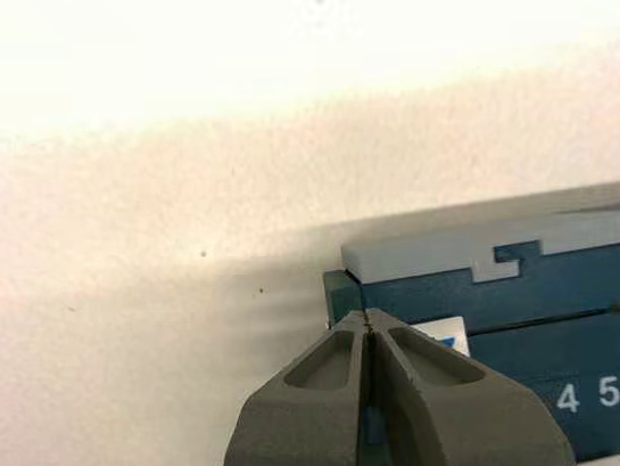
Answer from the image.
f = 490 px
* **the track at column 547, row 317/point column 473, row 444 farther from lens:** the track at column 547, row 317
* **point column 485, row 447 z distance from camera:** 2.7 inches
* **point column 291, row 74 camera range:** 9.9 inches
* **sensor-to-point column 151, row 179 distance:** 9.9 inches
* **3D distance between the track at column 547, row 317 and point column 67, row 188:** 8.9 inches
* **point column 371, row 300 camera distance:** 6.4 inches
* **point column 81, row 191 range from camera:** 9.9 inches
